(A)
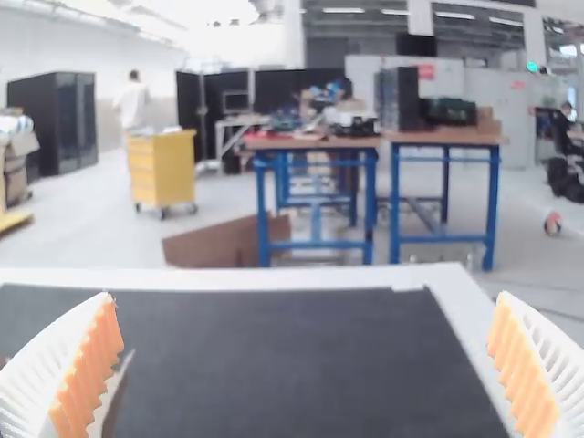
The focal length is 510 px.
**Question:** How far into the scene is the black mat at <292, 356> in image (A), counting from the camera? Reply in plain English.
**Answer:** 0.8 metres, roughly.

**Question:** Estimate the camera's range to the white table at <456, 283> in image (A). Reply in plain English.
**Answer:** Roughly 1.0 metres from the viewpoint.

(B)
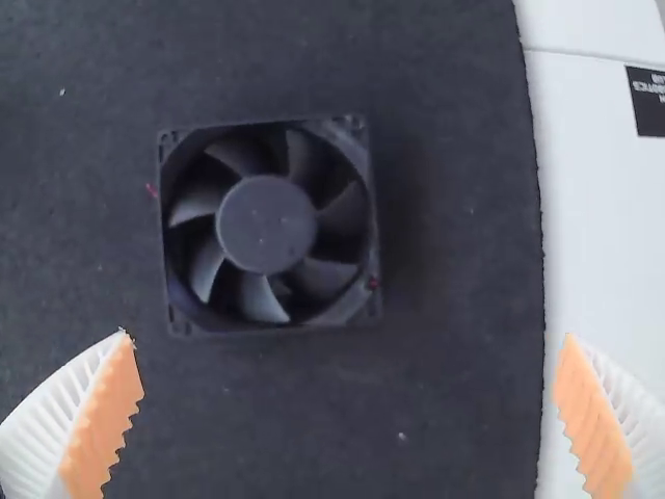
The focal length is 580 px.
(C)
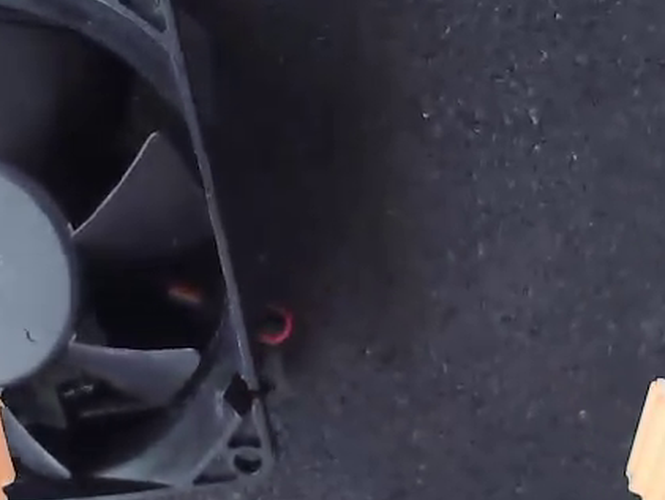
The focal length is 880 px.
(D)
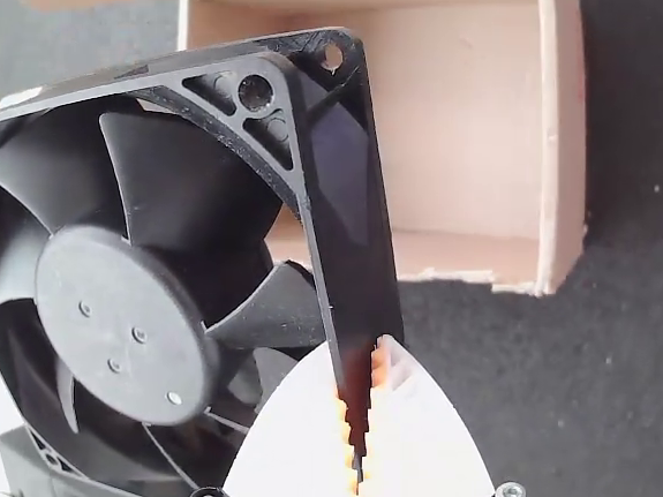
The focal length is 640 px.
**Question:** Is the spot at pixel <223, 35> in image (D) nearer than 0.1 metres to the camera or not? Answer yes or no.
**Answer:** no

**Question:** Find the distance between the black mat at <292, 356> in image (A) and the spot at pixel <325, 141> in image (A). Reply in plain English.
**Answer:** Around 2.8 metres.

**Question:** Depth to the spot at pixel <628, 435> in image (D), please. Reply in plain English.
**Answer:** 0.3 metres or so.

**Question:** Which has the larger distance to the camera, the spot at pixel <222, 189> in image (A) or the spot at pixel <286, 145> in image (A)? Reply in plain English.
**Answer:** The spot at pixel <222, 189> in image (A) is further.

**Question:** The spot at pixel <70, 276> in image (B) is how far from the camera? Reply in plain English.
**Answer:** 0.3 metres from the camera.

